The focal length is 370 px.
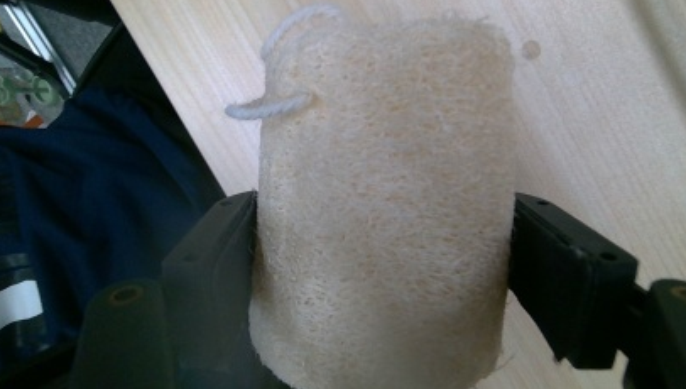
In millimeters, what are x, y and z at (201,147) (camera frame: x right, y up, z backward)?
(-73, 24, -191)

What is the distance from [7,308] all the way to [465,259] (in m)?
0.332

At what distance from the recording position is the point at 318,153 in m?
0.071

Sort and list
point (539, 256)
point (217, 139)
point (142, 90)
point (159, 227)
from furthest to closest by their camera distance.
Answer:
point (142, 90) > point (159, 227) > point (217, 139) > point (539, 256)

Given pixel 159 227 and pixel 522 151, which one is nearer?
pixel 522 151

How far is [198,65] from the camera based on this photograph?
0.180 m

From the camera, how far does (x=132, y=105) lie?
0.956ft

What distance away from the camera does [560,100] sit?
0.419 ft

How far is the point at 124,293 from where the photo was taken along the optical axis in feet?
0.212

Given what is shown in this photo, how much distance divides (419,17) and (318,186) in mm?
99

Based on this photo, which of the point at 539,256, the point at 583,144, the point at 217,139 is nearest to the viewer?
the point at 539,256

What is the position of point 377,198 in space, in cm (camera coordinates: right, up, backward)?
(0.7, -0.1, -6.9)

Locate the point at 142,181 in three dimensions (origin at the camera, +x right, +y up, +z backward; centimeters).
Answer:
(-14.5, 0.9, -26.7)

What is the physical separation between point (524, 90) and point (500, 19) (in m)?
0.026

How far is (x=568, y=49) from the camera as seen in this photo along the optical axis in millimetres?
123

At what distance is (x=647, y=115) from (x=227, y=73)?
0.553 ft

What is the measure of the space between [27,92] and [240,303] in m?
1.588

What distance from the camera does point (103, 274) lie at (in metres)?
0.262

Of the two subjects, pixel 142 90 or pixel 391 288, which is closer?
pixel 391 288

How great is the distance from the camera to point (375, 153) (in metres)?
0.068

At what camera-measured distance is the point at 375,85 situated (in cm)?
6.6

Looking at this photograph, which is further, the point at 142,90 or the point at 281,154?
the point at 142,90

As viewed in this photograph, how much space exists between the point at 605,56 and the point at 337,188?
0.111 meters
